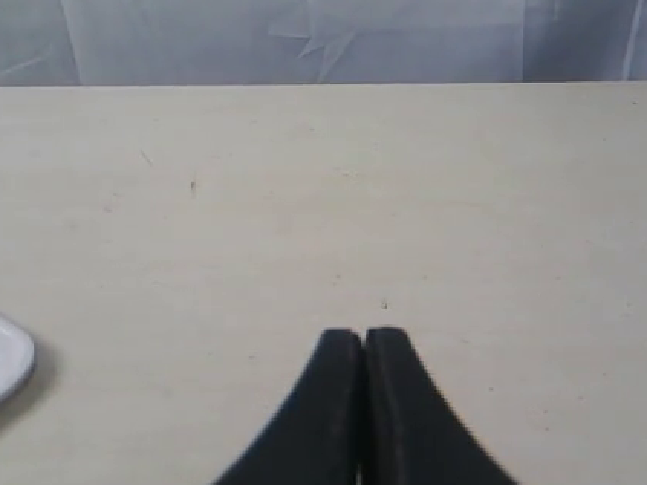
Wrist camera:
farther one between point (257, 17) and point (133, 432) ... Point (257, 17).
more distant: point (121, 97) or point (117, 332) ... Point (121, 97).
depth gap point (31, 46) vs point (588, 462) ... 469 millimeters.
